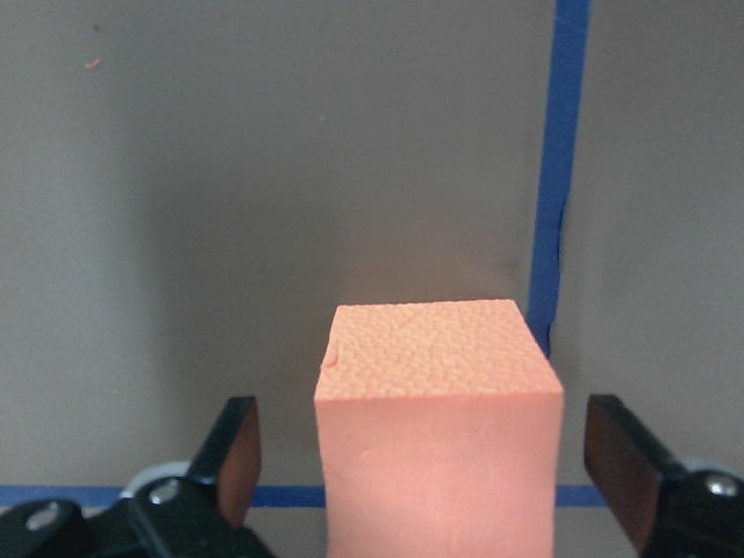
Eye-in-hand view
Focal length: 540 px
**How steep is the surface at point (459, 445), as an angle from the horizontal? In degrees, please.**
3

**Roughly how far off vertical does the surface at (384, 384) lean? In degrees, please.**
2

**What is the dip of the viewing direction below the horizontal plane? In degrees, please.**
72

